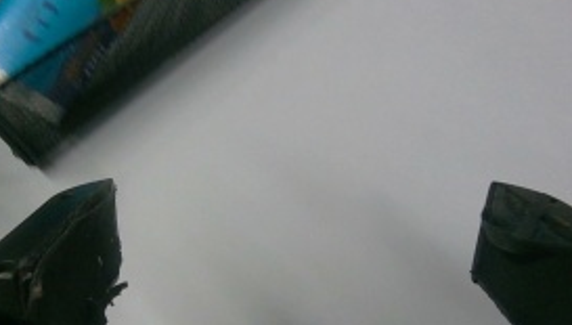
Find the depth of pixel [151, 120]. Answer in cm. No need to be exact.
27 cm.
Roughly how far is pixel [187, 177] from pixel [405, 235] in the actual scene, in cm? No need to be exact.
11 cm.
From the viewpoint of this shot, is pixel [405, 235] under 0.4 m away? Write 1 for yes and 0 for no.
1
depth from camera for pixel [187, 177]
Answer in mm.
238 mm.
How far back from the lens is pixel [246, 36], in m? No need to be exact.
0.30 m.
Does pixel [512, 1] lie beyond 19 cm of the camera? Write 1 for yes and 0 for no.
1
